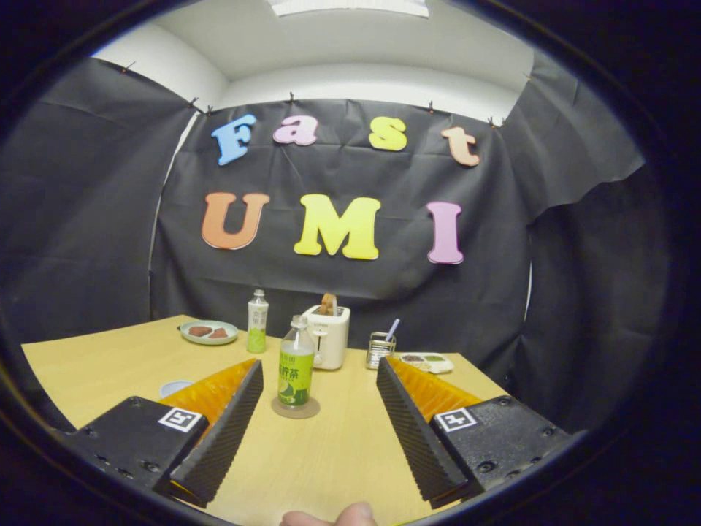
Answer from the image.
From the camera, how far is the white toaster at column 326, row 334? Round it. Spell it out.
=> Fifty-eight centimetres.
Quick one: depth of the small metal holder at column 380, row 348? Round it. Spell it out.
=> Sixty-four centimetres.
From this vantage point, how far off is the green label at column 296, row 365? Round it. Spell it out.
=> Thirty-six centimetres.
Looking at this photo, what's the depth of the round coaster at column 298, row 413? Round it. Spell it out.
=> Thirty-four centimetres.
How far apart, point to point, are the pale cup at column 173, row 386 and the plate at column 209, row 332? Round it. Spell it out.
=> Fifty centimetres.
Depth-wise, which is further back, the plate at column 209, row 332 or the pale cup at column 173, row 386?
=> The plate.
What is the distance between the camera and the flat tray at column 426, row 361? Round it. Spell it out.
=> Sixty-two centimetres.
